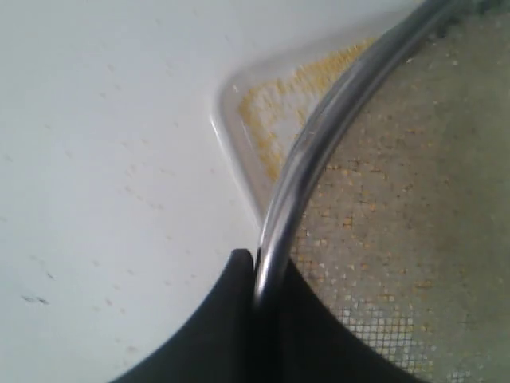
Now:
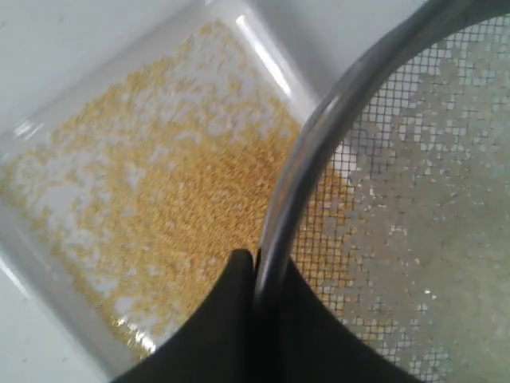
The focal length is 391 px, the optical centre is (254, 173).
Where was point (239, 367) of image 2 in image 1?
on the gripper
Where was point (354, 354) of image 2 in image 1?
on the gripper
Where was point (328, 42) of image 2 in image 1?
out of view
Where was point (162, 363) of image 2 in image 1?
on the gripper
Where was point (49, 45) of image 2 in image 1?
out of view
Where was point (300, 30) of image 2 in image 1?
out of view
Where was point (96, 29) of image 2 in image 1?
out of view
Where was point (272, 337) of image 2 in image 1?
on the gripper
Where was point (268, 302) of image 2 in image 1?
on the gripper
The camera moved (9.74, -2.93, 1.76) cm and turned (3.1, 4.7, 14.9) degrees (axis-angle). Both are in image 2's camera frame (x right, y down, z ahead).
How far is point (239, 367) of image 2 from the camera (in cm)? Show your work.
Same point in image 1: it moves with the camera, so can't triangulate
Depth ≈ 6.3 cm
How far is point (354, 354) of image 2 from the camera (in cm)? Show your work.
Same point in image 1: it moves with the camera, so can't triangulate
Depth ≈ 6.7 cm
